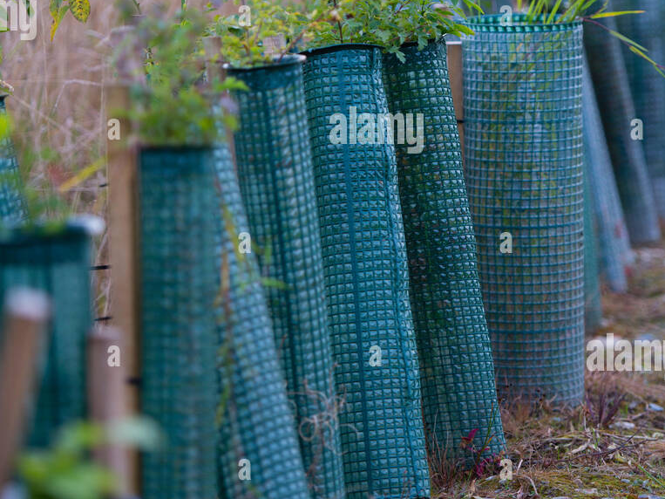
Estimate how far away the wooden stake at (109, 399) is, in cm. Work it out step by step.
Opposite edges: (110, 327), (120, 491)
Real size ~ 24.2 cm
Apparent size = sqrt((120 - 110)**2 + (491 - 327)**2) = 164 px
Focal length ~ 2230 px
Depth = focal length * real size / apparent size = 2230 * 24.2 / 164 = 329.1 cm
